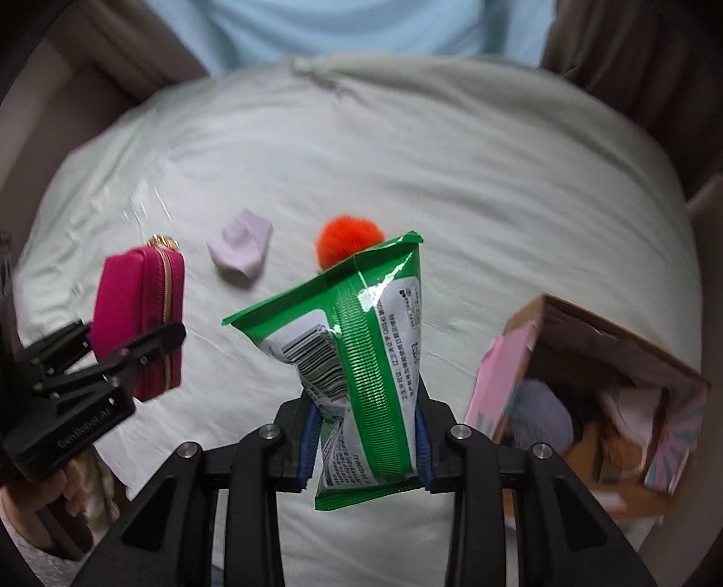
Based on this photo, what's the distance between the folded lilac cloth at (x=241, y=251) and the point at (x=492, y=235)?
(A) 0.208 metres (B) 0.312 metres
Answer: (B) 0.312 metres
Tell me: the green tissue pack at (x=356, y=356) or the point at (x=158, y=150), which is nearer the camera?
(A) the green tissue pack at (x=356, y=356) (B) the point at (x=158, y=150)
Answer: (A) the green tissue pack at (x=356, y=356)
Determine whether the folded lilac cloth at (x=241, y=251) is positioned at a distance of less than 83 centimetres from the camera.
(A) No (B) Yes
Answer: (B) Yes
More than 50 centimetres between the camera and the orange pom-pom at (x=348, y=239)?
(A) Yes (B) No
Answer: (B) No
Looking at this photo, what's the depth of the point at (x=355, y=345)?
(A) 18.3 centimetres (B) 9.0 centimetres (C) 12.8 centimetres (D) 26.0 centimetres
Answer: (B) 9.0 centimetres
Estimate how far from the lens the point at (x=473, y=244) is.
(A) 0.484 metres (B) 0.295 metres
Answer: (B) 0.295 metres
